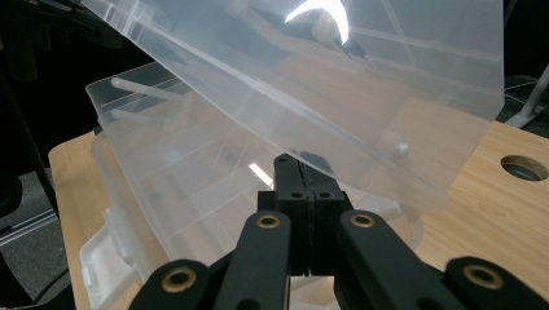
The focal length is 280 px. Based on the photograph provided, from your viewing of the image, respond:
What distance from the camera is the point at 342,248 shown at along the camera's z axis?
70 mm

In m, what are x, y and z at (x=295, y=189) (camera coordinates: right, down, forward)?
(0.007, 0.010, 0.085)

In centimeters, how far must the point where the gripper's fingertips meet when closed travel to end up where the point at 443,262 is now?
25.3

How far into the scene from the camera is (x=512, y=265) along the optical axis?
0.272 metres

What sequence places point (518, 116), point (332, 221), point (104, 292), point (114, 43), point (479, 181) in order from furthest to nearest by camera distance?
1. point (518, 116)
2. point (479, 181)
3. point (114, 43)
4. point (104, 292)
5. point (332, 221)

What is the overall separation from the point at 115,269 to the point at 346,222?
232 millimetres

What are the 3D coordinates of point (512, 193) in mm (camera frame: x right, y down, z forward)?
(287, 45, 335)

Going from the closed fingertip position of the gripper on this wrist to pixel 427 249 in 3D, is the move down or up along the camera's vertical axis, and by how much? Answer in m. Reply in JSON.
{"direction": "down", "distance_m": 0.090}

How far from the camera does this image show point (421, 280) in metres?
0.051

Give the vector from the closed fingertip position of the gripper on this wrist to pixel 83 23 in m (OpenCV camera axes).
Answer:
(-0.192, -0.136, 0.156)

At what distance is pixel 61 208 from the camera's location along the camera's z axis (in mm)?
390

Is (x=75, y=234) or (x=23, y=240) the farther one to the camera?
(x=23, y=240)

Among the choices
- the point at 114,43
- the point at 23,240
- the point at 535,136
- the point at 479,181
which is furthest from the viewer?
the point at 23,240

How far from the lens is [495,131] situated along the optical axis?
1.382ft

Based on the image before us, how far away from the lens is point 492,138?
1.342 ft

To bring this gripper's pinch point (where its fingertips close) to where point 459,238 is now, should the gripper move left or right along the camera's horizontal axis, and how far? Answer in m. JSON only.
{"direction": "right", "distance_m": 0.189}

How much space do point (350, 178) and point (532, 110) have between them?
5.850 feet

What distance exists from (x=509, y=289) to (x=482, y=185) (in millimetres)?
369

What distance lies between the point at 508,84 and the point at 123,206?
2096 mm

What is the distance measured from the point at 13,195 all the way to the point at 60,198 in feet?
0.173

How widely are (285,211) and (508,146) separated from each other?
456 mm

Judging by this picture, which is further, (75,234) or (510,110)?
(510,110)

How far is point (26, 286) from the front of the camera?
3.293ft

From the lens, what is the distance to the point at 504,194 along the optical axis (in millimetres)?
334

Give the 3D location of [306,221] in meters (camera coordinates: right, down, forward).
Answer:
(0.010, 0.019, 0.082)

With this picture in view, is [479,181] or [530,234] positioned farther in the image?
[479,181]

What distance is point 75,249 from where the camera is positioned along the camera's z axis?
0.335 metres
